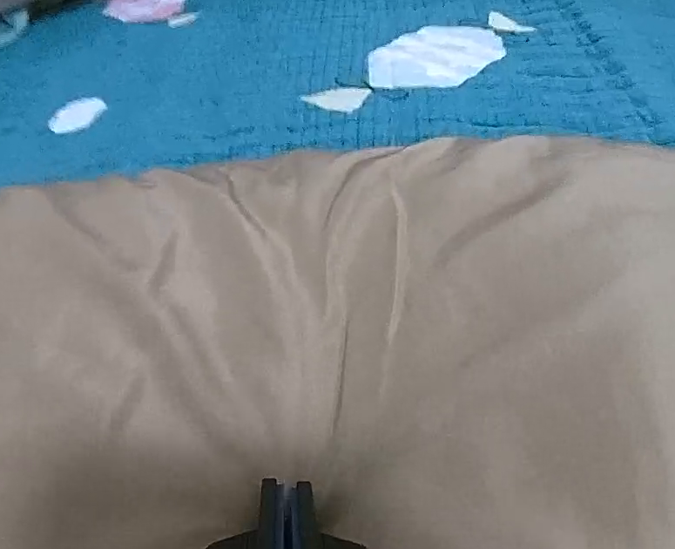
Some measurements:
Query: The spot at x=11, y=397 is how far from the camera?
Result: Around 12.8 centimeters.
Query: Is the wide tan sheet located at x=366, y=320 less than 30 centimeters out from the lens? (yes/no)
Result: Yes.
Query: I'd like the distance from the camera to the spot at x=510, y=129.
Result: Around 26.7 centimeters.
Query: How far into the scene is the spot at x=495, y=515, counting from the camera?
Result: Around 10.6 centimeters.
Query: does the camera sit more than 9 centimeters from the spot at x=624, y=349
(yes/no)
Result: Yes.
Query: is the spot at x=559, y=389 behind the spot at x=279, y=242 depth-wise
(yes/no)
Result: No.
